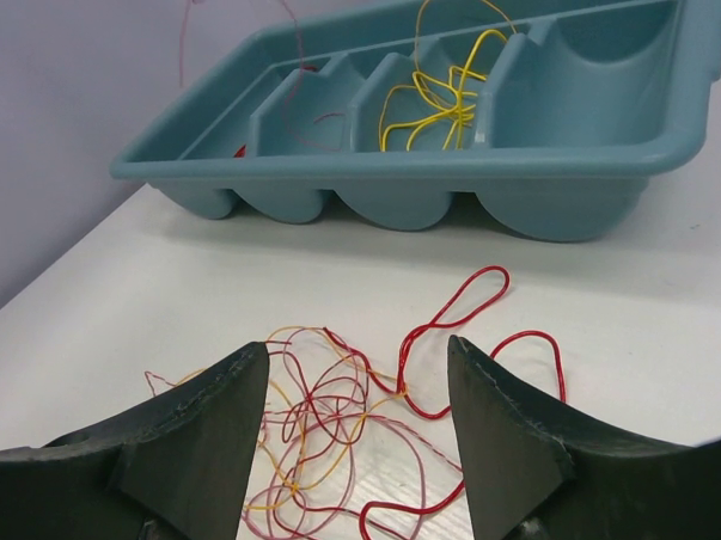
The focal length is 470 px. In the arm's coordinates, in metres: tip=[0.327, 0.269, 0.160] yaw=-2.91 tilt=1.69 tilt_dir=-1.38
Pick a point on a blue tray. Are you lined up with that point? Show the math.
Blue tray: pixel (592, 98)
Where the gripper would land, going straight down: (457, 513)
Offset right in the image ≈ 0.172 m
Offset up in the image ≈ 0.323 m
Image right, in the arm's axes = (cos(yaw), sin(yaw)) = (cos(-2.91), sin(-2.91)) = (-0.973, -0.230)
Image up, in the arm's axes = (-sin(yaw), cos(yaw)) = (0.230, -0.973)
Move = offset right × image right + offset up × image up = 0.172 × (-0.973, -0.230) + 0.323 × (0.230, -0.973) = (-0.093, -0.354) m
Goal = tip + move = (0.327, 0.269) + (-0.093, -0.354) = (0.234, -0.085) m
Length of the move = √((-0.093)² + (-0.354)²) = 0.366 m
Lined up (within 0.02 m)? 0.366 ≥ 0.02, so no
